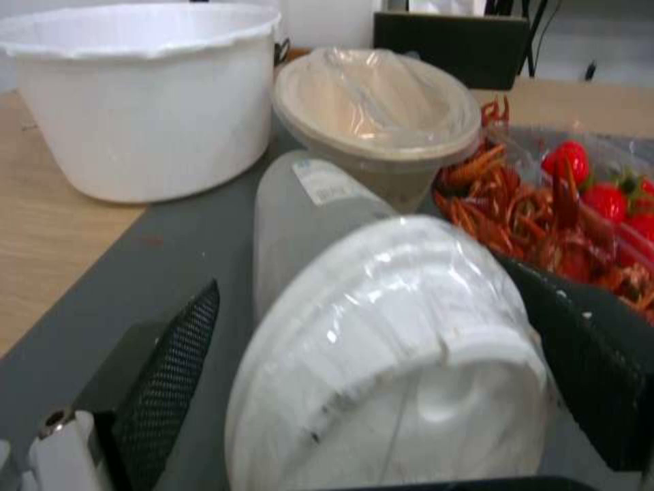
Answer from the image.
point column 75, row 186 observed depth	27.0 centimeters
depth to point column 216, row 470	12.9 centimeters
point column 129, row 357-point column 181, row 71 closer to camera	point column 129, row 357
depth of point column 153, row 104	22.3 centimeters
